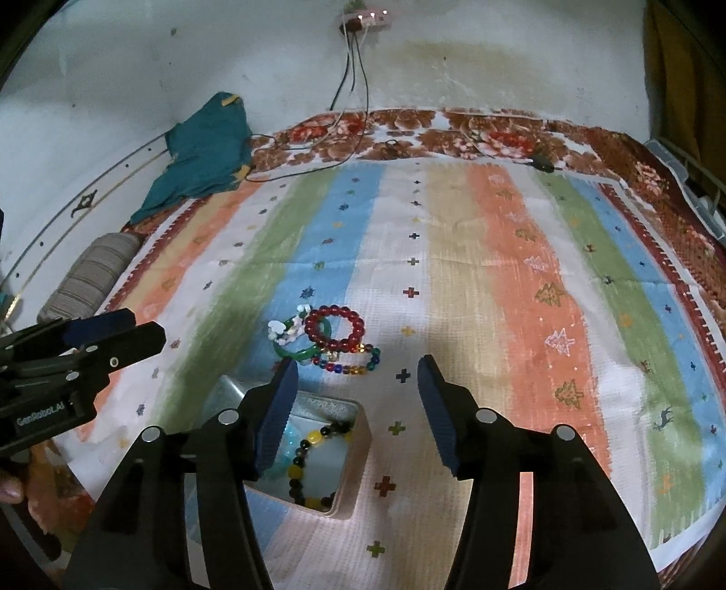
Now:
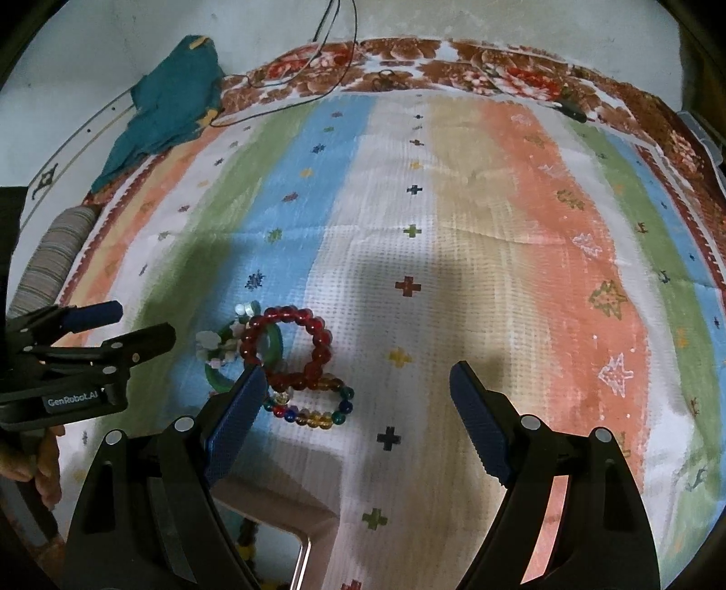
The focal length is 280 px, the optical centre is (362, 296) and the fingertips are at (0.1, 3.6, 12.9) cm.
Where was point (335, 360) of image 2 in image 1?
[367, 335]
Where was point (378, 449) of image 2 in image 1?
[396, 383]
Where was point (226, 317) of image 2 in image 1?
[286, 315]
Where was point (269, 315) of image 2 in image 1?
[323, 310]
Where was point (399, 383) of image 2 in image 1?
[408, 345]
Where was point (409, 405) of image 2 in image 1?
[415, 357]
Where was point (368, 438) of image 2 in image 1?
[390, 377]
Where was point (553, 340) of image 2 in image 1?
[507, 320]
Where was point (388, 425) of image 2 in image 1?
[402, 368]
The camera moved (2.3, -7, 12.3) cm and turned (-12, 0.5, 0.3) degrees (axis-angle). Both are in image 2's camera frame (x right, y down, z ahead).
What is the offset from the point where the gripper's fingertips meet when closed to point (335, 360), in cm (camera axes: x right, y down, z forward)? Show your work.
Same point in image 1: (367, 335)
Lens distortion: small
With the camera's turn undone = (367, 335) rotated by (12, -0.5, -0.3) degrees = (365, 276)
Disparity in y = 276 - 360 = -84 px
Pixels from centre = 276 - 296 = -20 px
Depth = (focal length · move down - pixels from centre · move ahead) / disparity = (280 · (-7) - (-20) · 12.3) / (-84) = (-1960 - (-246)) / (-84) = -1714 / (-84) = 20.4 cm
Right of the camera = (x - centre x) · depth / focal length = (335 - 362) · 20.4 / 280 = -2.0 cm
Down from the camera = (y - centre y) · depth / focal length = (360 - 296) · 20.4 / 280 = 4.7 cm
From the fingertips = (right, down, depth) - fingertips = (-2.0, 4.7, 20.4) - (0.1, 3.6, 12.9) = (-2.1, 1.1, 7.5) cm
Between the fingers? no
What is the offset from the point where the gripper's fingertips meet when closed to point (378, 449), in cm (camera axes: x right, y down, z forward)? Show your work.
Same point in image 1: (396, 383)
Lens distortion: too large to triangulate
Depth ≈ 16.2 cm
Right of the camera ≈ 1.0 cm
Down from the camera ≈ 9.9 cm
From the fingertips = (right, down, depth) - fingertips = (1.0, 9.9, 16.2) - (0.1, 3.6, 12.9) = (0.9, 6.3, 3.3) cm
Between the fingers? no
